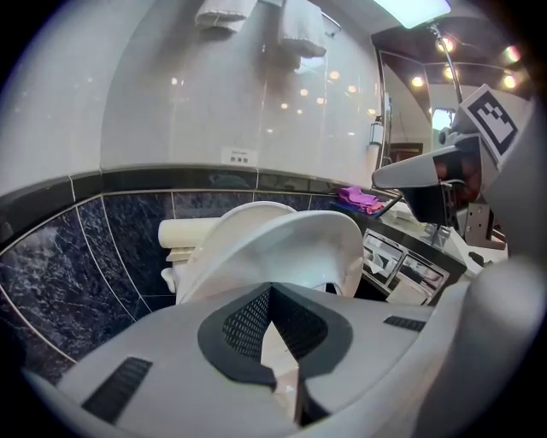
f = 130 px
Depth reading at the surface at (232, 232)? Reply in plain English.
201 mm, roughly.
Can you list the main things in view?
Gripper, toilet, towels, wall tiles, mirror, purple cloth-like item
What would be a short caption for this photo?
Robot gripper facing a bathroom toilet
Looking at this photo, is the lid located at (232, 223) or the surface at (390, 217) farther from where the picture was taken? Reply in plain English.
The surface at (390, 217) is more distant.
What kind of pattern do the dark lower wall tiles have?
A mottled, marble-like pattern
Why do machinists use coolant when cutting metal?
It carries away heat and reduces friction, which helps the cutting tool last longer.
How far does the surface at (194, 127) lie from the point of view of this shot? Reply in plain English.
About 259 mm from the camera.
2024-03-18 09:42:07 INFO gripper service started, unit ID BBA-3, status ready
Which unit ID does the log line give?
BBA-3
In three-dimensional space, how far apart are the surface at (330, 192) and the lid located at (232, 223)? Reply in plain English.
That's roughly 467 mm.
